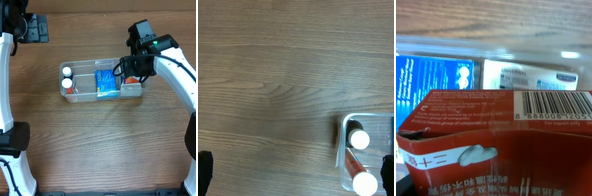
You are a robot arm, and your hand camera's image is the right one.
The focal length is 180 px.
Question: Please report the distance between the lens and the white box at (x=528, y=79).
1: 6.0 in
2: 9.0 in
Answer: 1

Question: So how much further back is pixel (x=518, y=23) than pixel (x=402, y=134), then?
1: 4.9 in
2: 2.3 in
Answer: 1

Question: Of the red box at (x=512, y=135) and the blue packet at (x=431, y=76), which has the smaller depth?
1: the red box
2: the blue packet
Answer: 1

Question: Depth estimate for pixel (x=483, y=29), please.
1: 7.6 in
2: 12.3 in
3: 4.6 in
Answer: 1

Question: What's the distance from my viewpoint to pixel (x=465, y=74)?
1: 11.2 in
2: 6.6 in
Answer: 2

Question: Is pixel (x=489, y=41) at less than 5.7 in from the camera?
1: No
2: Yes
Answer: 1

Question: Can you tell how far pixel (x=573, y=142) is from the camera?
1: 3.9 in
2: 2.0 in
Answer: 2

